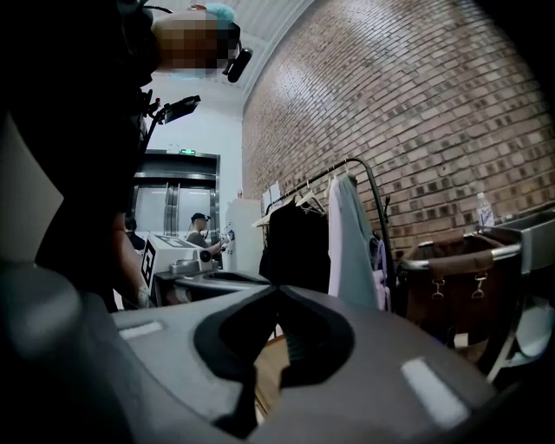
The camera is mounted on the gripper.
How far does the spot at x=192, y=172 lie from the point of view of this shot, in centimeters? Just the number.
246.1

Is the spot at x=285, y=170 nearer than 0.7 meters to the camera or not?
no

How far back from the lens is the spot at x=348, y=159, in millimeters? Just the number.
592

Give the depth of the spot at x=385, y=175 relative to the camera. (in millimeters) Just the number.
603

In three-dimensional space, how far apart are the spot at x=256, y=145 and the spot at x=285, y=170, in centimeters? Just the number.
123.6

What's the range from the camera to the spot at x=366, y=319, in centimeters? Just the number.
5.1

